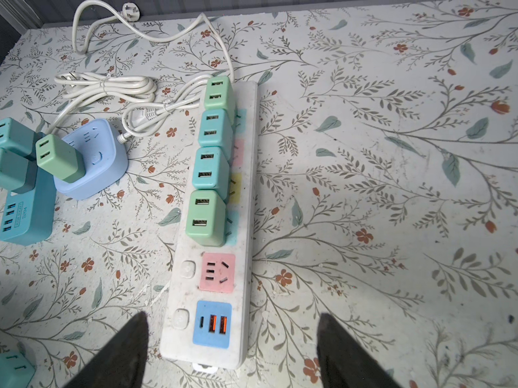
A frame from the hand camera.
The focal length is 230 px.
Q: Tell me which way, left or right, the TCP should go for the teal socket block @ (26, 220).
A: left
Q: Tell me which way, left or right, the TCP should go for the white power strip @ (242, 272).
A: right
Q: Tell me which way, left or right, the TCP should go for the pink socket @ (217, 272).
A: left
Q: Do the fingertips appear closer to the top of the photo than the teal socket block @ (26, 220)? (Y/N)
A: N
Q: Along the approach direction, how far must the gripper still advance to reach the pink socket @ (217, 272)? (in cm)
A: 10.5 centimetres
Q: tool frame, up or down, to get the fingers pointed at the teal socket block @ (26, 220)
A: down
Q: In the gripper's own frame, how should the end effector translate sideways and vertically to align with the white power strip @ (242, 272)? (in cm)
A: 1.1 centimetres to the right; 7.0 centimetres down
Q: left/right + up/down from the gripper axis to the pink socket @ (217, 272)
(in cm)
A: 1.3 centimetres to the left; 7.4 centimetres down
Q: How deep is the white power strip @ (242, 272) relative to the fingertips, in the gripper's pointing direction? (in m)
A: 0.100 metres
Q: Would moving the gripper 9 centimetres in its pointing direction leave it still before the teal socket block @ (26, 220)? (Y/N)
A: Y
